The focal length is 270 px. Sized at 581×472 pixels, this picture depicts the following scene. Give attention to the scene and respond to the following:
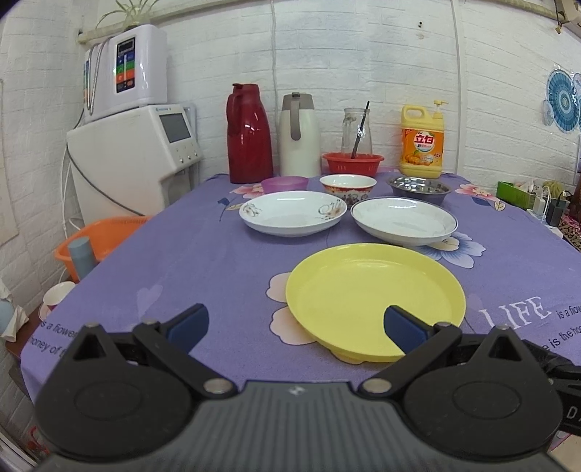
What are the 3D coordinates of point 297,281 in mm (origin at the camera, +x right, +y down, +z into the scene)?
(-2, 43, 285)

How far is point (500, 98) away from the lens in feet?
2.408

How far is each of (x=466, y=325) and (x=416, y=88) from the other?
33.73 inches

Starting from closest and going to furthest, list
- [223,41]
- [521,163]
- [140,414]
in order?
[140,414]
[223,41]
[521,163]

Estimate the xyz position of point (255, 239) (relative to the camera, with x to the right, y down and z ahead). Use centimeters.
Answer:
(-6.7, -0.4, 40.8)

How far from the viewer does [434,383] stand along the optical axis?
0.055m

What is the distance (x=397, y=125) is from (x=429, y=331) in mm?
903

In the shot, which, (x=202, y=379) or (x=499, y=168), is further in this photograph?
(x=499, y=168)

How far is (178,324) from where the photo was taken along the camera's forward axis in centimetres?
10.3

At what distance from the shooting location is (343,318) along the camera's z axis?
0.804 feet

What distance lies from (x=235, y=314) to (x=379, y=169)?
768 millimetres

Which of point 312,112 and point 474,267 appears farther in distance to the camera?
point 312,112

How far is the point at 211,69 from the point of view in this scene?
76.6cm

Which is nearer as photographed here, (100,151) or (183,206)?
(183,206)

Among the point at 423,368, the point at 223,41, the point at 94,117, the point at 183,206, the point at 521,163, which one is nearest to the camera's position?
the point at 423,368

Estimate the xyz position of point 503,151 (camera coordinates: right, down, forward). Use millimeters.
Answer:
(825, -363, 827)

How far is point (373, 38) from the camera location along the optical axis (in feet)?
2.302

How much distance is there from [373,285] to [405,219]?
0.207 m

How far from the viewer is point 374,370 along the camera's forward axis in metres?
0.191

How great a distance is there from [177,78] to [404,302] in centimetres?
99.4

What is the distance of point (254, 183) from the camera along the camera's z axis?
76.7cm

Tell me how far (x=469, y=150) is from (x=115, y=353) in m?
1.117

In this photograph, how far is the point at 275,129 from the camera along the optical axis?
0.859 meters
